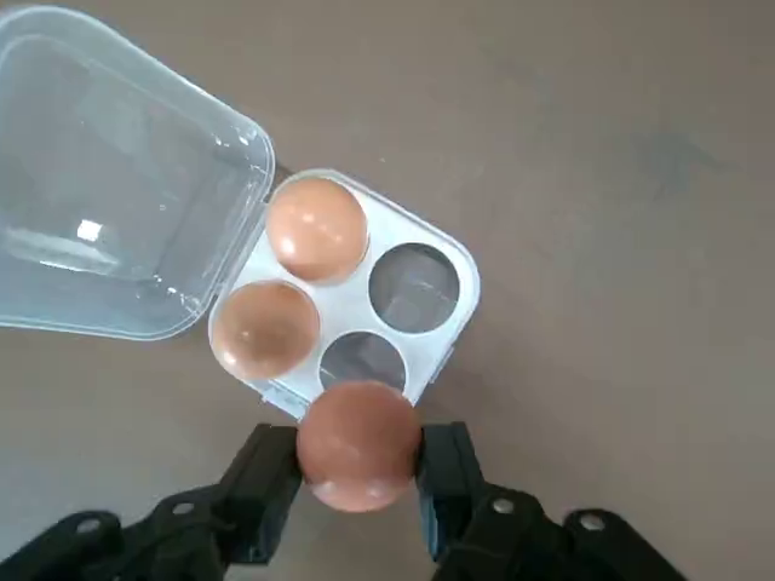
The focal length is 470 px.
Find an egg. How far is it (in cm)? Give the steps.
Location: (359, 444)
Endpoints: (359, 381), (359, 512)
Span in pixels = 512 - 381 = 131 px
True span ≈ 3.4 cm
Distance from the camera = focal length · true span / span in pixels = 470 · 3.4 / 131 = 12.2 cm
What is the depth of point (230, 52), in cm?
23.7
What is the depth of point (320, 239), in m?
0.182
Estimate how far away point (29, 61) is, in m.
0.136
